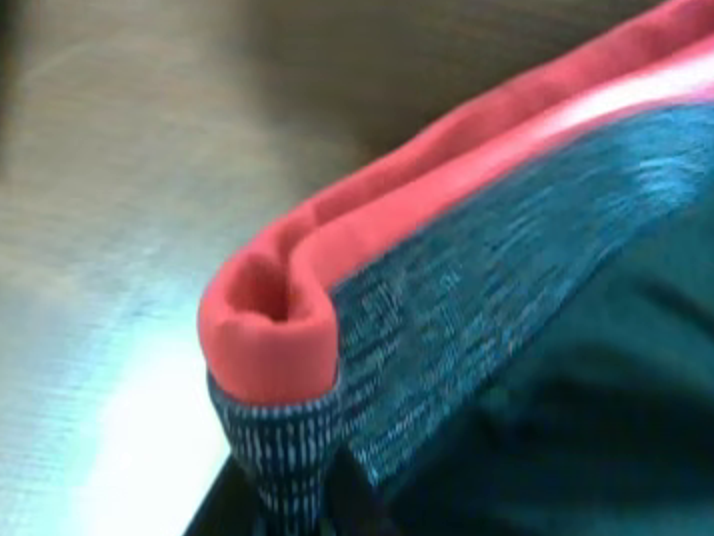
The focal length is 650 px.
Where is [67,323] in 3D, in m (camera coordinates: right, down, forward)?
(-0.103, 0.020, 0.223)

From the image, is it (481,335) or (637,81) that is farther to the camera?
(481,335)

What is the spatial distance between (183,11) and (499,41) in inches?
4.26

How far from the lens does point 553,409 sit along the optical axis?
0.811ft

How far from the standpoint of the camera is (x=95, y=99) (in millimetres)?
210

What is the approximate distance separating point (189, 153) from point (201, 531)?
17.1cm

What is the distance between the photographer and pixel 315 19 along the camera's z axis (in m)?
0.216

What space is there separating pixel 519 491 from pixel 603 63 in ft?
0.506

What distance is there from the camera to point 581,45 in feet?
0.752

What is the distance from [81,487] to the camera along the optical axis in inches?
9.25

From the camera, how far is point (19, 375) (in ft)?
0.736

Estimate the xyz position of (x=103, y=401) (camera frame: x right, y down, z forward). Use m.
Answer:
(-0.093, 0.048, 0.230)

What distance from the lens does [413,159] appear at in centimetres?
20.7

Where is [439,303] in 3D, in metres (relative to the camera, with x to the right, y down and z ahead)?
(0.026, 0.011, 0.218)

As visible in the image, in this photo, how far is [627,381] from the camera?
250 millimetres

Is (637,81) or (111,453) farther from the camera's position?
(111,453)

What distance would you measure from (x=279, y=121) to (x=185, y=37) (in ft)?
0.138

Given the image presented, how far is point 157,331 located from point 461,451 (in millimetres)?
118

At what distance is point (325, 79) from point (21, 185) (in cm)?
11.1

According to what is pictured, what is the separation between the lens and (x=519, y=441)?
0.810 feet
